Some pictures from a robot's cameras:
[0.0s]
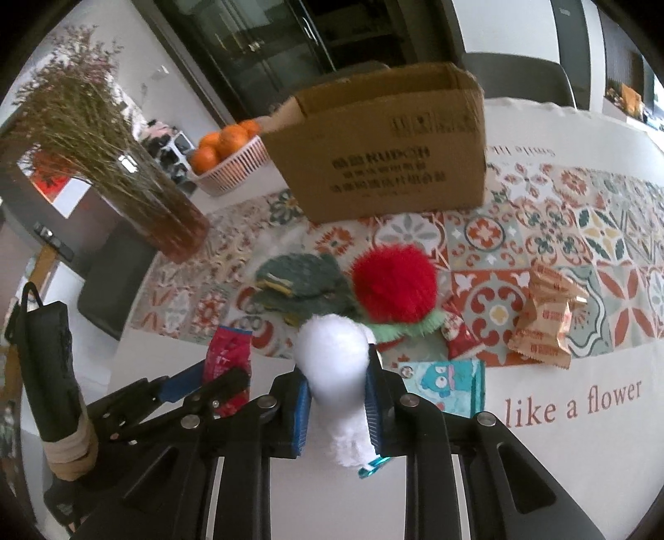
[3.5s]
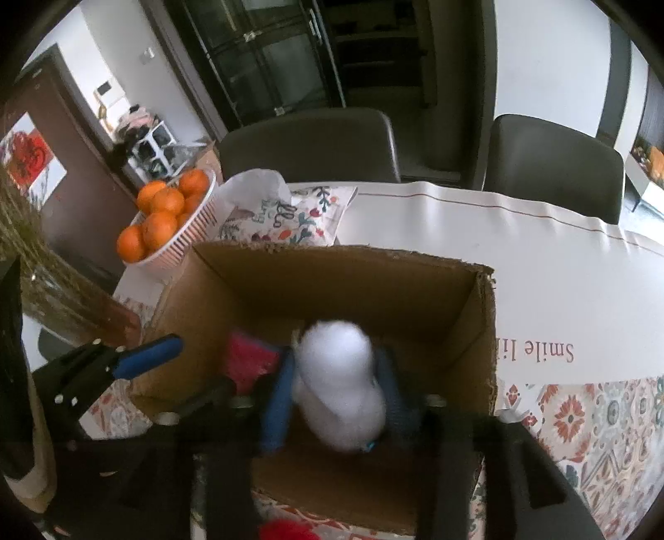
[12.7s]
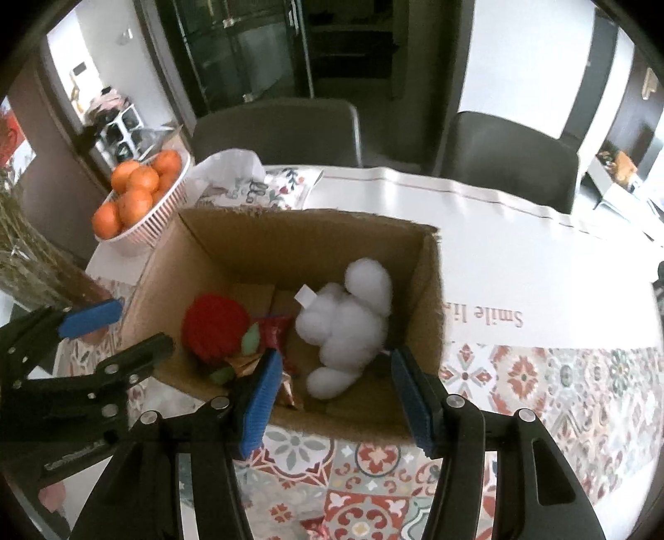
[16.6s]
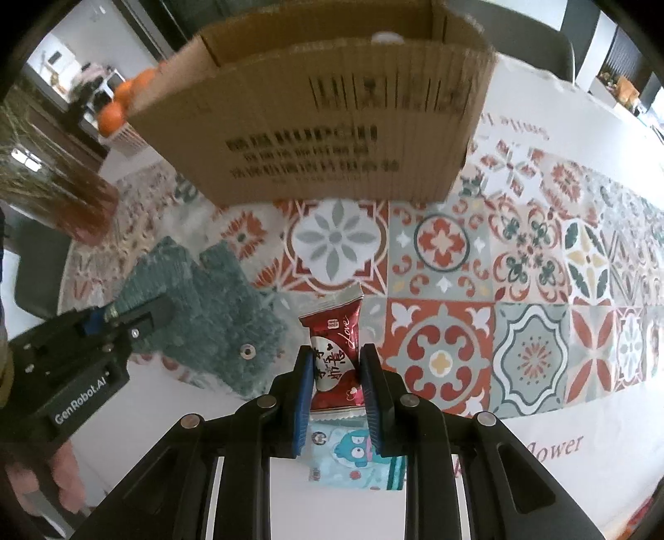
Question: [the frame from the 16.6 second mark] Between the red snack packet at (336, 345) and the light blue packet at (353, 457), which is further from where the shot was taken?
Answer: The light blue packet

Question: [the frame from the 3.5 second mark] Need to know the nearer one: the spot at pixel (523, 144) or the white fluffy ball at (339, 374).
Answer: The white fluffy ball at (339, 374)

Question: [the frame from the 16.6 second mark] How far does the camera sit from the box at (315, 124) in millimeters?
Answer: 132 mm

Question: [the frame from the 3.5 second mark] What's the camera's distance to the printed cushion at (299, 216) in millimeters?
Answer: 316 mm

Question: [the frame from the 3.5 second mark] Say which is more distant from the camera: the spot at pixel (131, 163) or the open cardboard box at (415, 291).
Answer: The spot at pixel (131, 163)

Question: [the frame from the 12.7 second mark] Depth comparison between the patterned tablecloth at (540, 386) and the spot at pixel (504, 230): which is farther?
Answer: The spot at pixel (504, 230)

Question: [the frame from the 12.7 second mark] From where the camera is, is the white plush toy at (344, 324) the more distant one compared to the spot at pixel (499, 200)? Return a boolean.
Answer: False

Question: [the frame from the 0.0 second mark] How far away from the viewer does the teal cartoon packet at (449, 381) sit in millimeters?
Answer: 171 mm

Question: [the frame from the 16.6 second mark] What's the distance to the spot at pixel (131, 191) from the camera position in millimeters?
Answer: 301 mm

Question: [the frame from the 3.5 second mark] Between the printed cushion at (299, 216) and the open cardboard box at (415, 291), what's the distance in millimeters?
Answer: 202 mm

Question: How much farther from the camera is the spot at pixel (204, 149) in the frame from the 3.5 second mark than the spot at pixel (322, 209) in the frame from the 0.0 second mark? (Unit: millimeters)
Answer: 961 mm

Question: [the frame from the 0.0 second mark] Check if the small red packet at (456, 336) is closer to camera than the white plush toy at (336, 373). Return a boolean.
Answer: False

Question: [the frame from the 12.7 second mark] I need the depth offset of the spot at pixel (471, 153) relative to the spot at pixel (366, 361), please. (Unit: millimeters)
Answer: 164 mm

